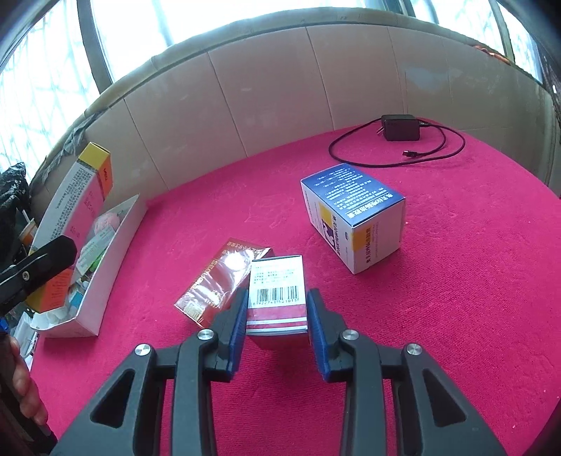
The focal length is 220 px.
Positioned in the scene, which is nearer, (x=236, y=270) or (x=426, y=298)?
(x=426, y=298)

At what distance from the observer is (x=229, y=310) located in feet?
0.323

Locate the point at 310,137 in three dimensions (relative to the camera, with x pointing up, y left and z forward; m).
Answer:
(0.214, -0.072, 0.422)

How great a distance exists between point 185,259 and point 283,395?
189mm

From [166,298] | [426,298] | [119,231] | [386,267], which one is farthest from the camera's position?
[119,231]

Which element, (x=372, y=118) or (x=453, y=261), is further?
(x=372, y=118)

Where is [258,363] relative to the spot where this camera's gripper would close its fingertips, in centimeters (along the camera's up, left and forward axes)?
(-5.1, 1.4, 0.4)

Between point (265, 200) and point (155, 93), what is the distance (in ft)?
1.095

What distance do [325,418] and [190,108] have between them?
0.490 m

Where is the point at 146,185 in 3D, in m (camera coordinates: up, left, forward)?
(0.125, 0.307, 0.432)

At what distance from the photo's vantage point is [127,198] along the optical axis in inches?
17.31

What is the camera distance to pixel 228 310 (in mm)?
97

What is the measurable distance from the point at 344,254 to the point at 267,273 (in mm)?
72

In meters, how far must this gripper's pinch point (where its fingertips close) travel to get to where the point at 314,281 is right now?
0.051

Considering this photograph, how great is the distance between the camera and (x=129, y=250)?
1.012 feet

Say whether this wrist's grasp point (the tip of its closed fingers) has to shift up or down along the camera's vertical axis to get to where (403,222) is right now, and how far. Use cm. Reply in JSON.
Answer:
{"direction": "up", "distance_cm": 4.9}

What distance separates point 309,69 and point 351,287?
0.414 m

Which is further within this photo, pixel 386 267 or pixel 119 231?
pixel 119 231

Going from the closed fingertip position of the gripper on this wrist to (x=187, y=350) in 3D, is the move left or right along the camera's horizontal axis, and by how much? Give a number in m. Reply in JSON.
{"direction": "left", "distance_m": 0.033}

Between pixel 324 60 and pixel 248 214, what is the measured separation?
360mm

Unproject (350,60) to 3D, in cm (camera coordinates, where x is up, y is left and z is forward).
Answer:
(37.3, -15.4, 32.0)

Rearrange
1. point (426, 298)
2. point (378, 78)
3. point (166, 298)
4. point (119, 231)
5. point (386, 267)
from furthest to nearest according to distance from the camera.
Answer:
point (378, 78) → point (119, 231) → point (166, 298) → point (386, 267) → point (426, 298)

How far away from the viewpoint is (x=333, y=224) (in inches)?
6.28

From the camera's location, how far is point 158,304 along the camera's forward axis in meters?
0.200

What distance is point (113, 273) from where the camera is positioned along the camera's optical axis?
25.6 cm

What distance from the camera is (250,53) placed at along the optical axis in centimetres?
29.9

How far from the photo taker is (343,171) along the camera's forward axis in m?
0.181
